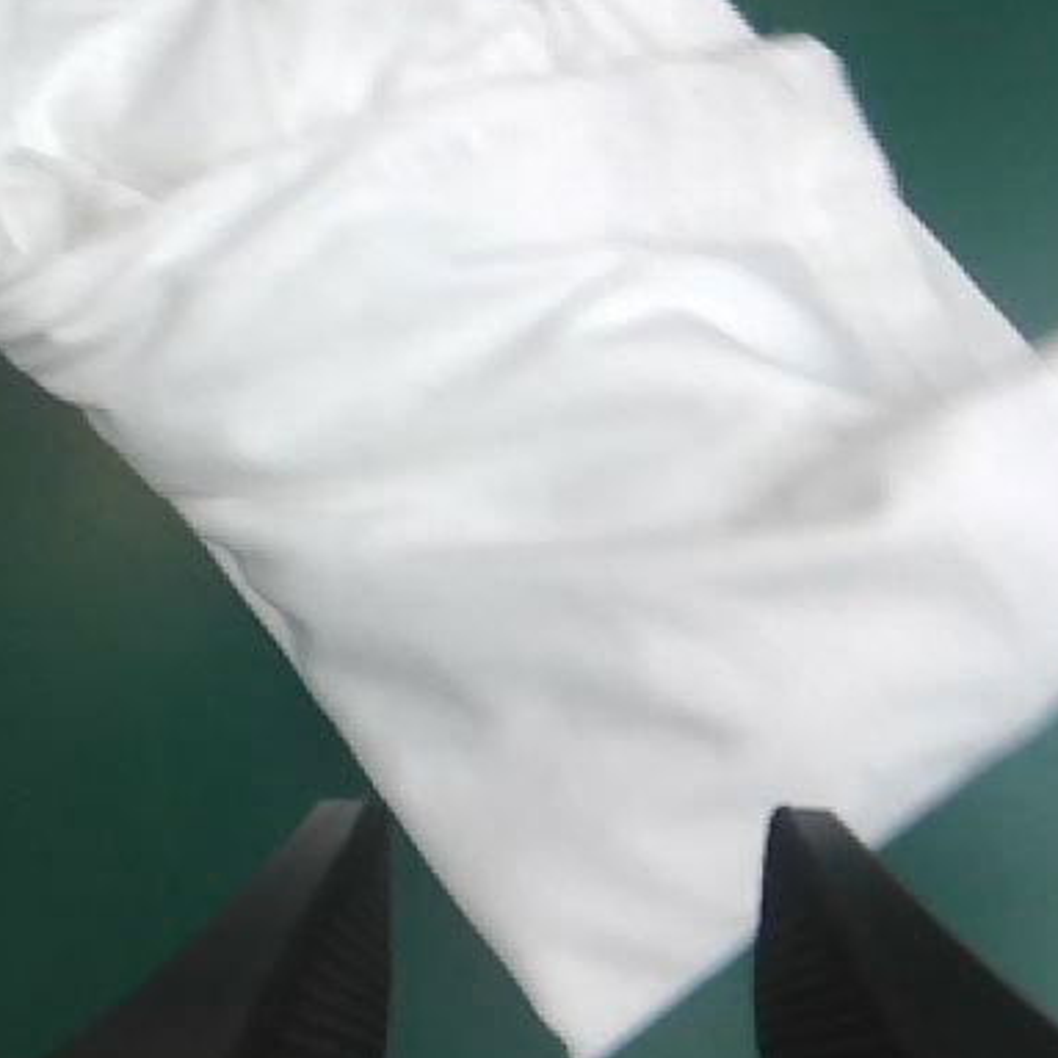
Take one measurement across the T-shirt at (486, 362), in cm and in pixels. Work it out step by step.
Physical span ≈ 17.4 cm
Endpoints: (229, 576), (841, 67)
Span in pixels = √((841 − 229)² + (576 − 67)²) = 796 px
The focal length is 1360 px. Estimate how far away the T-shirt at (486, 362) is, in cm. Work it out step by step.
Distance = focal length × physical span / span in pixels = 1360 × 17.4 / 796 = 29.7 cm
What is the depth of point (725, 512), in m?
0.278
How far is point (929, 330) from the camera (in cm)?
28.7
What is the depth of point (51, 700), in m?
0.321
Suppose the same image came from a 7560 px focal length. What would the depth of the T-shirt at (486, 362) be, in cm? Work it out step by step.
Distance = focal length × physical span / span in pixels = 7560 × 17.4 / 796 = 165.3 cm
